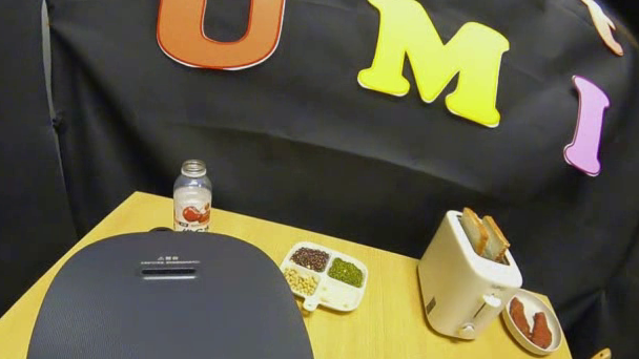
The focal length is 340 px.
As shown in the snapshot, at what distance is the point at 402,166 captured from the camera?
2.360 ft

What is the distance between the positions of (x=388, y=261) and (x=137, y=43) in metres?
0.756

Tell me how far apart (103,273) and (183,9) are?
666mm

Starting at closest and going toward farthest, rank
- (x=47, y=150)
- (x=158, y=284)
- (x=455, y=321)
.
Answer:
1. (x=158, y=284)
2. (x=455, y=321)
3. (x=47, y=150)

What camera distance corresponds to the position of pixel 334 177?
0.732 m

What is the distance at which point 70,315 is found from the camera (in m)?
0.169

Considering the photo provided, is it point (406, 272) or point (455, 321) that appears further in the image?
point (406, 272)

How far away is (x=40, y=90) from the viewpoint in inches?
23.35

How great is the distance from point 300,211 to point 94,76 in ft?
2.003

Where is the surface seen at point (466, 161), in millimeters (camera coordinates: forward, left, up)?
(703, -329, 63)

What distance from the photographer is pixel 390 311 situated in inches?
19.97

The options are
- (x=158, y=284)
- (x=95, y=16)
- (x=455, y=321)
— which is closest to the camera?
(x=158, y=284)

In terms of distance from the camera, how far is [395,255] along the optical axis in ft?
2.228

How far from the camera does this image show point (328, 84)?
0.680 meters

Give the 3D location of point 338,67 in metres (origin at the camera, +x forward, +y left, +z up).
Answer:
(0.670, -0.054, 0.265)

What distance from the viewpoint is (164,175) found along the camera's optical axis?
2.396ft

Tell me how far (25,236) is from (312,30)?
0.896 m

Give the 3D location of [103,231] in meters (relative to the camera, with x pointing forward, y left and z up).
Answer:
(0.516, 0.393, -0.094)

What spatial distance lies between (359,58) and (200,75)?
0.334 m

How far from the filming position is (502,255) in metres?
0.484

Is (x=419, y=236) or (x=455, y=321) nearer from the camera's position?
(x=455, y=321)

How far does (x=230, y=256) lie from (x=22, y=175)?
2.321ft
